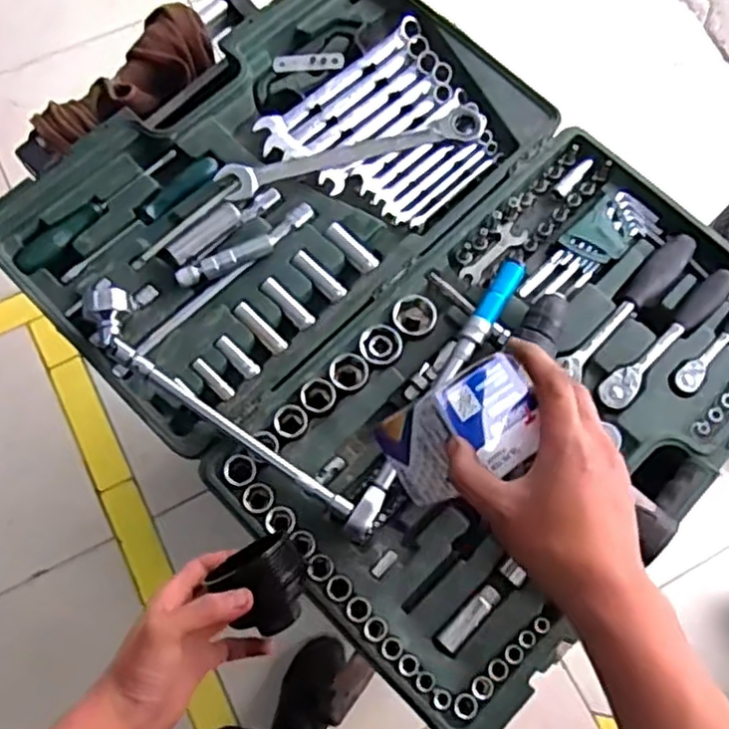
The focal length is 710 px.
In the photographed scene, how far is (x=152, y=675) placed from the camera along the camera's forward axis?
480 mm

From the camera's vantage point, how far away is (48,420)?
1.548 meters

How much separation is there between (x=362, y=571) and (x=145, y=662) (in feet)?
0.671

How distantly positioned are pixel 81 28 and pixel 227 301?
1489 millimetres

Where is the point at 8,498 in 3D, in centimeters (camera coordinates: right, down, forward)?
(-73.8, 27.8, 148.1)

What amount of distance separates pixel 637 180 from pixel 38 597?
4.358 ft

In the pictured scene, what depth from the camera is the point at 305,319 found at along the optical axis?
0.703 m

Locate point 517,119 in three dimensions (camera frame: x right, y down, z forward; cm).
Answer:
(16.6, -26.6, 77.5)

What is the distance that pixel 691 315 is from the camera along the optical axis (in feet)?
2.336

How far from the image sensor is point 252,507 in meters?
0.636

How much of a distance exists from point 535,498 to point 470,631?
0.242 meters

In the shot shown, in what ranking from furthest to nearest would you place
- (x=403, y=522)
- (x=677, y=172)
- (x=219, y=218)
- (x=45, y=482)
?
(x=677, y=172), (x=45, y=482), (x=219, y=218), (x=403, y=522)

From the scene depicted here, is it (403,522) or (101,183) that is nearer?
(403,522)

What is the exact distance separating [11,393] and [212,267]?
106.4cm

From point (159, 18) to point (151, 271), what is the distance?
359 millimetres

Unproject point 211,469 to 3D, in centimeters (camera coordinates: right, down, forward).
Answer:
(-13.7, 9.4, 63.8)

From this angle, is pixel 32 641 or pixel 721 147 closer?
pixel 32 641

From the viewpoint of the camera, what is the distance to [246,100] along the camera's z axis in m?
0.793

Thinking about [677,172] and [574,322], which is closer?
[574,322]

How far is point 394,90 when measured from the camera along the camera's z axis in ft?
2.599

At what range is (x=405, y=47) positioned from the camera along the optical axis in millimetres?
806

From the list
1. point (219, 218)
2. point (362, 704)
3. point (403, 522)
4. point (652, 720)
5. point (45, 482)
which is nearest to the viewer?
point (652, 720)

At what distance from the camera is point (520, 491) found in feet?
1.410
